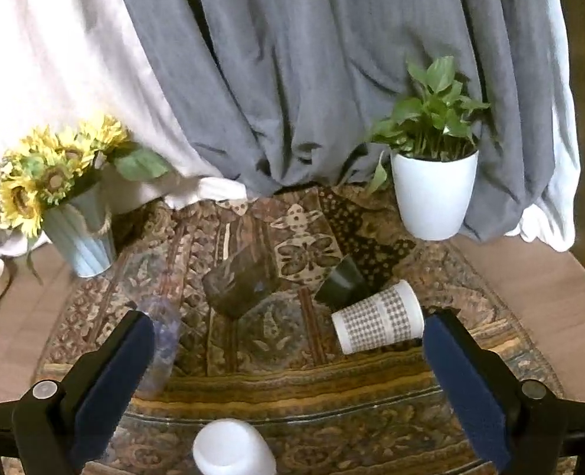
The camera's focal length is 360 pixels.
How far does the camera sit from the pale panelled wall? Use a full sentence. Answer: I can't find the pale panelled wall in this picture.
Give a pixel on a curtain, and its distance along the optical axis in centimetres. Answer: (254, 14), 49.8cm
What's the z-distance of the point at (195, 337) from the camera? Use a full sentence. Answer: Relative to the camera, the point at (195, 337) sits at a depth of 47.0cm.
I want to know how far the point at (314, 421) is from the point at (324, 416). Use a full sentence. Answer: As the crow flies, the point at (314, 421) to the point at (324, 416) is 1.2cm.
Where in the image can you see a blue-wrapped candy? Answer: I can't answer that: there isn't a blue-wrapped candy in the photo.
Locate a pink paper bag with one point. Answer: This photo doesn't show any pink paper bag.
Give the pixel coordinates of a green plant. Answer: (433, 155)
